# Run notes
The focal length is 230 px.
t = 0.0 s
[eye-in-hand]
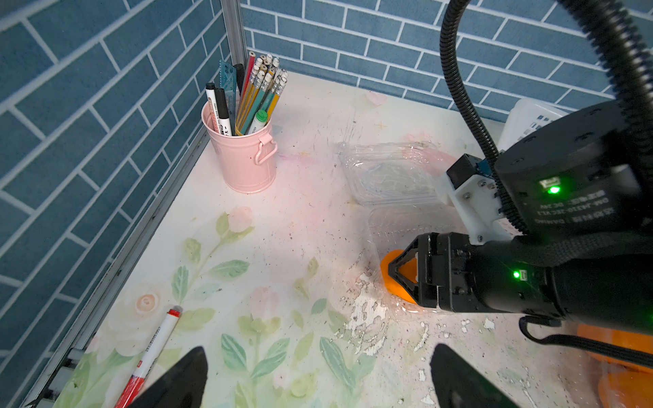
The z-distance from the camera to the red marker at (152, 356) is 269 mm.
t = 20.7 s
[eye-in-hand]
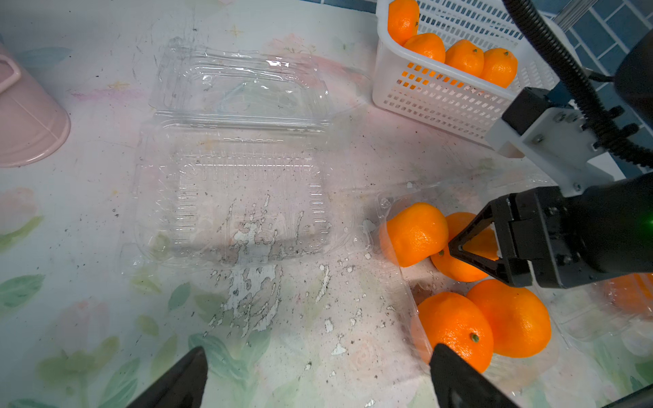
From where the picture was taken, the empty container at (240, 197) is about 273 mm away.
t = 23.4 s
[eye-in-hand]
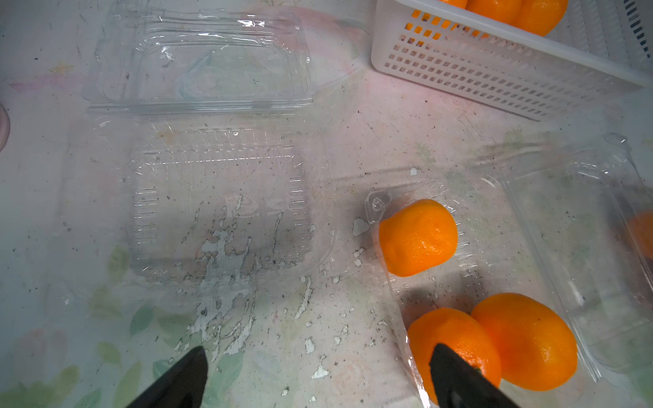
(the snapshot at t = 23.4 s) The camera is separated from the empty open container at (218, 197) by 241 mm.
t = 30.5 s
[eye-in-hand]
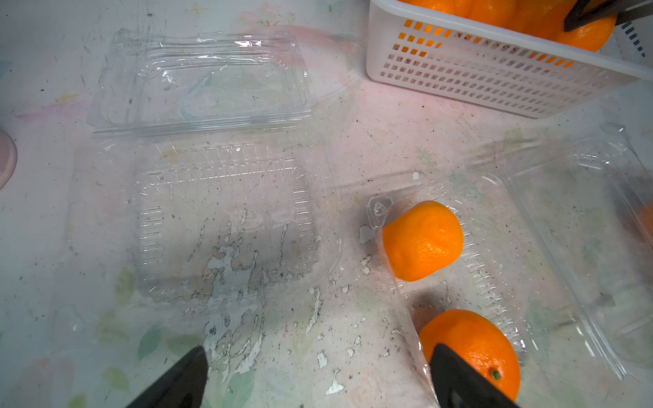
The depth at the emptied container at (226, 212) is 242 mm.
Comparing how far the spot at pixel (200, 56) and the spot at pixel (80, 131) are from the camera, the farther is the spot at pixel (200, 56).
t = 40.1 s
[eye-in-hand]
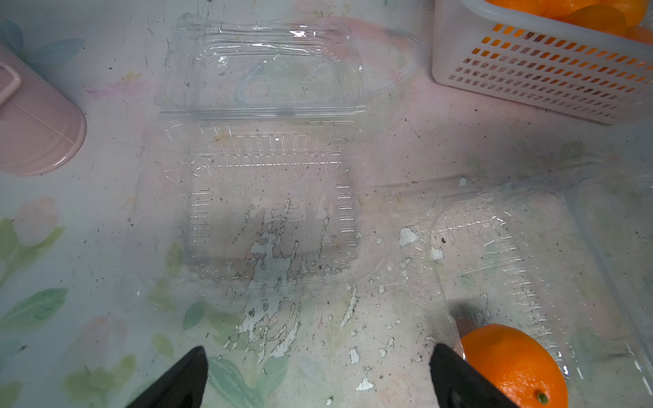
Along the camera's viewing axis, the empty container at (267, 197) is 246 mm out.
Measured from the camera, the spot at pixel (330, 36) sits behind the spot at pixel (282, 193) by 64 mm.
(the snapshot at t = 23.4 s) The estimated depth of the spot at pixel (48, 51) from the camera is 252 mm.
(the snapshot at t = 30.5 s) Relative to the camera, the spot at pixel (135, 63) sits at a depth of 281 mm.
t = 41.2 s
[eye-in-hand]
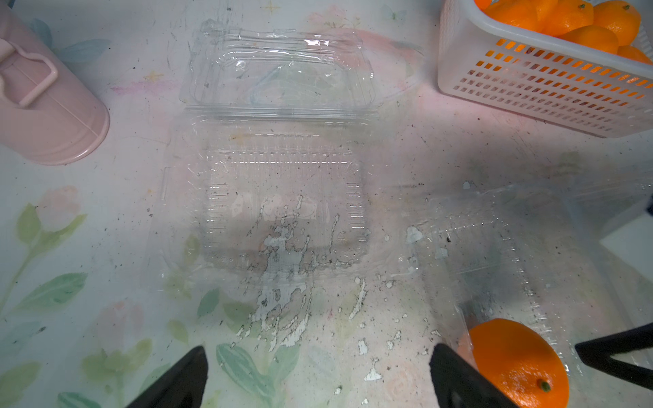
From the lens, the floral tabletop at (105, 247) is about 224 mm away.
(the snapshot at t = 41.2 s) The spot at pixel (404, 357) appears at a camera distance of 223 mm.
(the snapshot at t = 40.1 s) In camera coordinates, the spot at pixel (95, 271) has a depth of 214 mm.
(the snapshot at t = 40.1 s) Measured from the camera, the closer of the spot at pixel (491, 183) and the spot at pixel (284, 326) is the spot at pixel (284, 326).
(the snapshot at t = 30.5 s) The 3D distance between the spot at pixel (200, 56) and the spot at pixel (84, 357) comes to 324 mm.
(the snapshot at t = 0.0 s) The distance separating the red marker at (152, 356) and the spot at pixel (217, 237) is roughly 155 mm.
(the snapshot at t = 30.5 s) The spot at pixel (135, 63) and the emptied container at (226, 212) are 217 mm apart.
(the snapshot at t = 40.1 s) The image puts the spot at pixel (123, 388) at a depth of 192 mm.
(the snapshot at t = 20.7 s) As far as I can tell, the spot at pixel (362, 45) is 433 mm from the camera.
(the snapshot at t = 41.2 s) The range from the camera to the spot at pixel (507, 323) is 203 mm.
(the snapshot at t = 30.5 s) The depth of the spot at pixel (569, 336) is 252 mm.
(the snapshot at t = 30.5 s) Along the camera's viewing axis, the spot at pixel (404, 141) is 298 mm out.
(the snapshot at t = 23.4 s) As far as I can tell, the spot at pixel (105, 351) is 195 mm from the camera.
